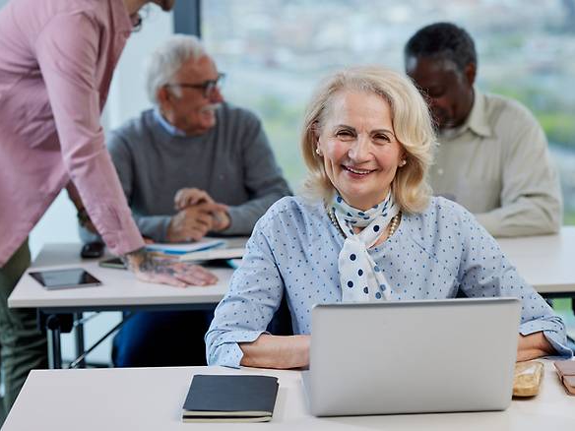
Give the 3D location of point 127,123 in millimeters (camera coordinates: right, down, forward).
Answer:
(-559, -322, 3583)

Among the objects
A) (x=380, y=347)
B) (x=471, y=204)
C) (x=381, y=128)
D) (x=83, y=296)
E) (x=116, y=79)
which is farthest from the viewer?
(x=116, y=79)

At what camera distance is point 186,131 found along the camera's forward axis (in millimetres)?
3564

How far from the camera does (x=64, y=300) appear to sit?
2.66 metres

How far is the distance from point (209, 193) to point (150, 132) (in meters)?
0.30

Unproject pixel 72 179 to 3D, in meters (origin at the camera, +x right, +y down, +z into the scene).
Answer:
(-0.59, -0.10, 2.83)

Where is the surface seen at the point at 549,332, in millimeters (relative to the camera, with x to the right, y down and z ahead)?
(525, 234, 2064)

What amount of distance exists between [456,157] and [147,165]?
105 cm

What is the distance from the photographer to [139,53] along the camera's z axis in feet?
13.6

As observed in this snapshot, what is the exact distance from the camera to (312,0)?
4.22 meters

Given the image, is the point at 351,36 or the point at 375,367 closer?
the point at 375,367

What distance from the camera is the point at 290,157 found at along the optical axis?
442 centimetres

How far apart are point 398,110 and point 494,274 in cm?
41

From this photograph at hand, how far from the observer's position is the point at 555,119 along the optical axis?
4332 mm

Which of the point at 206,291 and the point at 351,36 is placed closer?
the point at 206,291

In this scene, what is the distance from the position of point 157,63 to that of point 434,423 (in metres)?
2.11

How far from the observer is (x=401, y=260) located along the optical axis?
2173 millimetres

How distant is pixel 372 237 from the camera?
218cm

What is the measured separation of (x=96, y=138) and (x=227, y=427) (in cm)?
125

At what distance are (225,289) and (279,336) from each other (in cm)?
66

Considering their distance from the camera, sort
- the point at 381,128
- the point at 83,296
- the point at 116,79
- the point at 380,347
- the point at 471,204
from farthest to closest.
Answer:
the point at 116,79
the point at 471,204
the point at 83,296
the point at 381,128
the point at 380,347

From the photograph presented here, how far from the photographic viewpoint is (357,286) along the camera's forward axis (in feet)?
6.96
